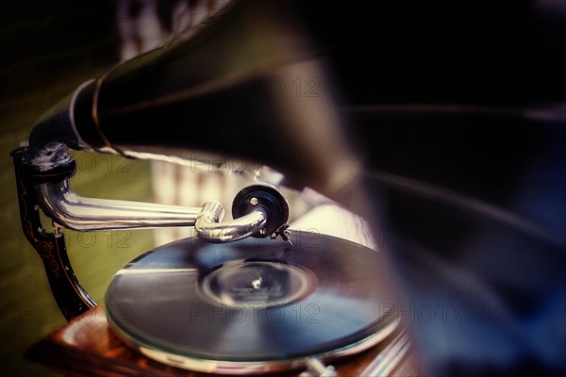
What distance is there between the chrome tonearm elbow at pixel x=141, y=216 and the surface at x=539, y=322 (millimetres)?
375

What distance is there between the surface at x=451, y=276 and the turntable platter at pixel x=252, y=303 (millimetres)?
205

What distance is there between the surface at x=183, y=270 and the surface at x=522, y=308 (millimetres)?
339

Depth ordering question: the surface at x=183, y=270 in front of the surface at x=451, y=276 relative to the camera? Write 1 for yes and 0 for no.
0

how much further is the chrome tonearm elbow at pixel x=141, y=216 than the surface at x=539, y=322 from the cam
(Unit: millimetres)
209

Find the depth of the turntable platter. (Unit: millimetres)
827

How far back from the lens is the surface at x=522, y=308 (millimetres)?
667

